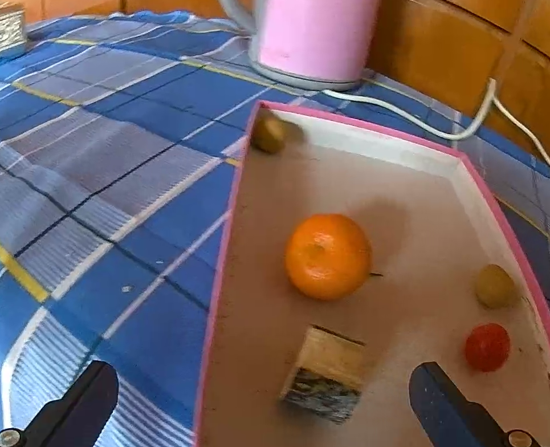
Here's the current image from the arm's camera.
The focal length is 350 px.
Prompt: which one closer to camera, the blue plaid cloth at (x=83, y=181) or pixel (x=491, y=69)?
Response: the blue plaid cloth at (x=83, y=181)

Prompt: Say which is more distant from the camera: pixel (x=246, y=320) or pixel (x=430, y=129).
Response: pixel (x=430, y=129)

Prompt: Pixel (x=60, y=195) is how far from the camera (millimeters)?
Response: 196 mm

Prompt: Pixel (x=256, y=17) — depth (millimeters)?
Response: 359 mm

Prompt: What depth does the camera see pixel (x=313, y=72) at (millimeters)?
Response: 370 mm

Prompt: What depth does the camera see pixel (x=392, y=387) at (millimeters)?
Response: 142 mm

